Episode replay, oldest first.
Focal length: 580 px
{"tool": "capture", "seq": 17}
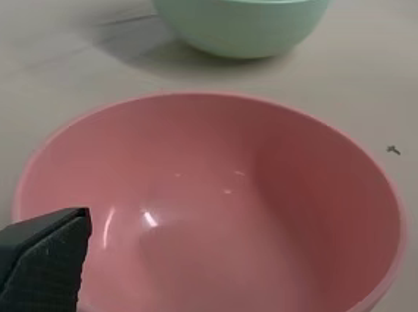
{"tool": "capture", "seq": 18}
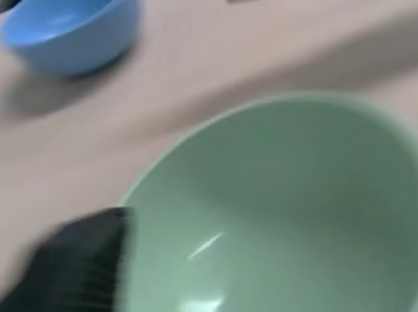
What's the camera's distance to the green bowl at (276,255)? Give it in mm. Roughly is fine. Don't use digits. two hundred forty-one millimetres
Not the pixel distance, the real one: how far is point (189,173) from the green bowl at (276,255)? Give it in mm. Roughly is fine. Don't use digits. fifty millimetres
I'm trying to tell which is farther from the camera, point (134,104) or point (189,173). point (134,104)
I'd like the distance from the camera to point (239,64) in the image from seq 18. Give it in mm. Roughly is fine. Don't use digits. four hundred seventeen millimetres
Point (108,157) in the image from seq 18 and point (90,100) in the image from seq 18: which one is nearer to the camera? point (108,157) in the image from seq 18
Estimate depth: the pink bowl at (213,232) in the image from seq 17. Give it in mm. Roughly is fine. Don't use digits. two hundred forty-nine millimetres
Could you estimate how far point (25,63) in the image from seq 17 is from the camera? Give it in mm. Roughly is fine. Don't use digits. three hundred seventy-two millimetres
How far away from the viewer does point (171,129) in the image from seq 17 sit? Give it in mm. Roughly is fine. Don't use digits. two hundred fifty-four millimetres
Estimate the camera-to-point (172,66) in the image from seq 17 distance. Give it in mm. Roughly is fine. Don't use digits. three hundred seventy-nine millimetres
